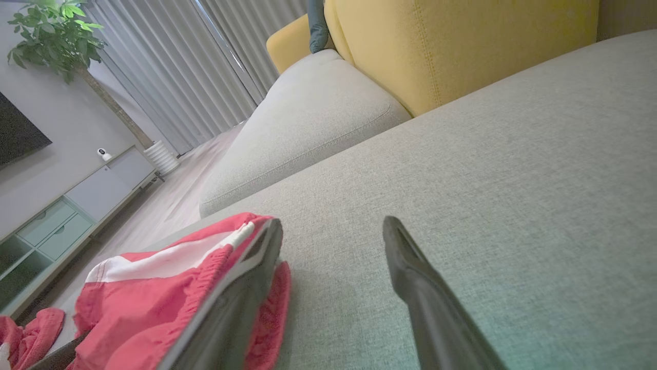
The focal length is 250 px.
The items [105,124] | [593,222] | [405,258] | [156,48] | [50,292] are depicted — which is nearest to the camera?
[405,258]

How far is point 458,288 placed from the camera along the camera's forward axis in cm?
13.6

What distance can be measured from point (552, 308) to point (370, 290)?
89 mm

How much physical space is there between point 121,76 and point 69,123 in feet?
3.876

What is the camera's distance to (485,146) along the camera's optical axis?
0.214m

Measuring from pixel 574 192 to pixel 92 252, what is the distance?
2.882 meters

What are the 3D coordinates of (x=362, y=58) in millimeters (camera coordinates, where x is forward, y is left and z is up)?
(988, -130, 579)

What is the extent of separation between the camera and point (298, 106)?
74.4 cm

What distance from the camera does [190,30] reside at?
9.854 ft

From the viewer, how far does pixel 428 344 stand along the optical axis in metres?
0.066

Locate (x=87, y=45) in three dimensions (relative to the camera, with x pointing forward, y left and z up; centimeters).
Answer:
(248.3, 252.0, 166.7)

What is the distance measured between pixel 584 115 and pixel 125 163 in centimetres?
327.6

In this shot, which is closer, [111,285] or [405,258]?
[405,258]

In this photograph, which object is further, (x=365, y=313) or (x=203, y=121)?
(x=203, y=121)

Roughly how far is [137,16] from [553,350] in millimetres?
4320

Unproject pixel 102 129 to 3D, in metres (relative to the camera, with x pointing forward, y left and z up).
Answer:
(2.727, 2.520, 0.843)

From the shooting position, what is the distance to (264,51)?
3189 mm

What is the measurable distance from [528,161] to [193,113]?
4125 millimetres

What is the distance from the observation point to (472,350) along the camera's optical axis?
59 millimetres

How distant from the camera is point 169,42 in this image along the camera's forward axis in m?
3.050

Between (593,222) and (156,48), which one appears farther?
(156,48)

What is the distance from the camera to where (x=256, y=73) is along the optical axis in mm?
3319

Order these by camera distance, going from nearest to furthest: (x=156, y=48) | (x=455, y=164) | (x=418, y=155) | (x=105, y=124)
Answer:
(x=455, y=164) < (x=418, y=155) < (x=105, y=124) < (x=156, y=48)
